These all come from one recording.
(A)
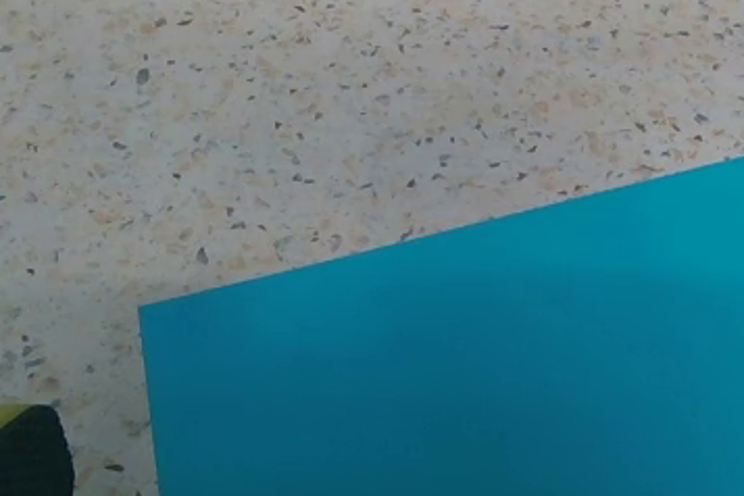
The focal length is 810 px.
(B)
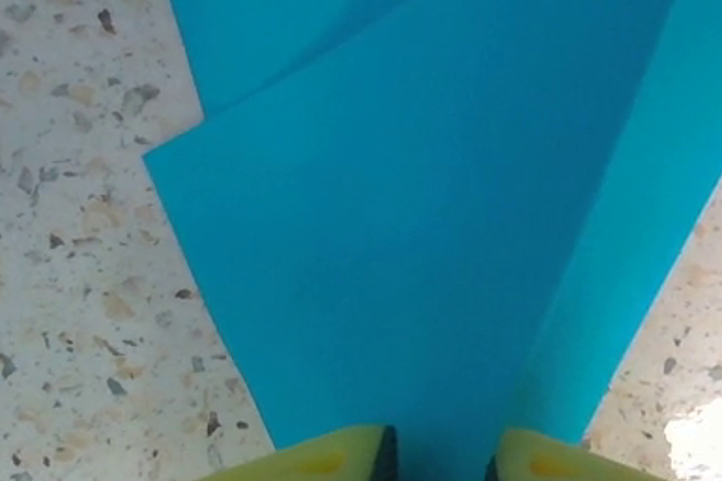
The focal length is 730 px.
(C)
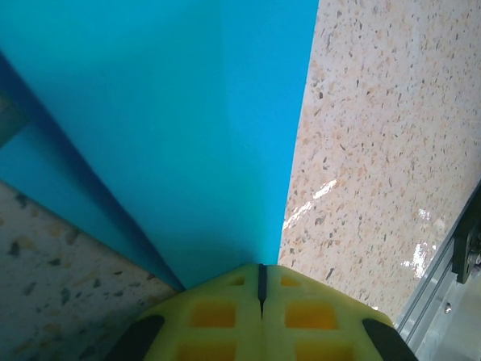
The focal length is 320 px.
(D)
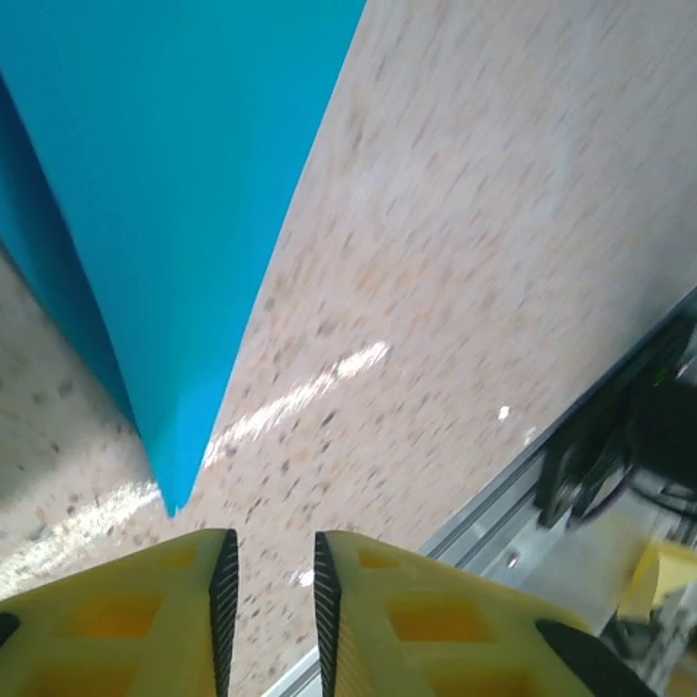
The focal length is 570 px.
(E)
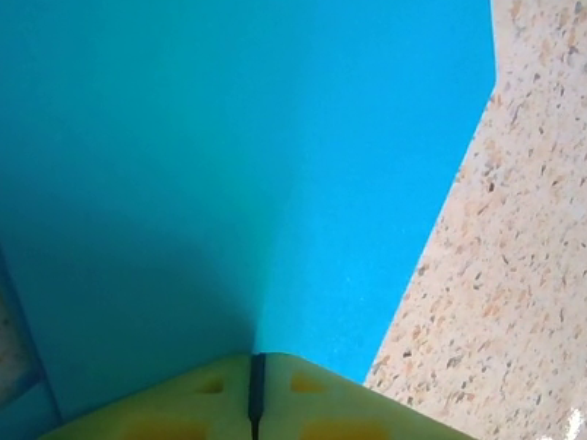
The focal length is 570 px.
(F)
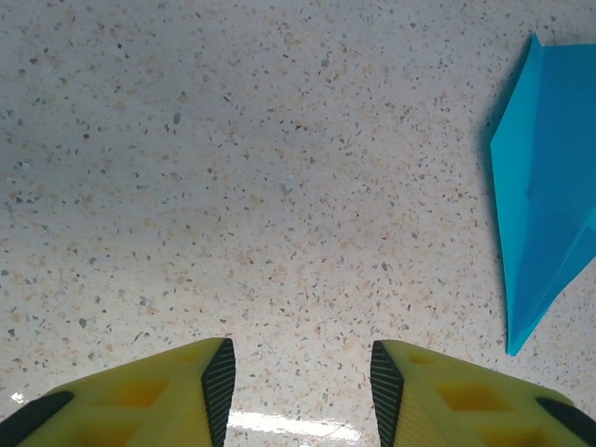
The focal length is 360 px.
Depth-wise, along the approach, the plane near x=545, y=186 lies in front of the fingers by 6.1in.
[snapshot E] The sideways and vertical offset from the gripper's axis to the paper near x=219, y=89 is 0.2in to the left and 1.9in up.
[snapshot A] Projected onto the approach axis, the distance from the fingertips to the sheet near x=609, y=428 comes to 2.0in.
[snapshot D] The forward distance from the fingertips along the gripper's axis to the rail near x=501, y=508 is 6.0in.
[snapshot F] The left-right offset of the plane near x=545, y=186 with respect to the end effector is 6.2in to the right.
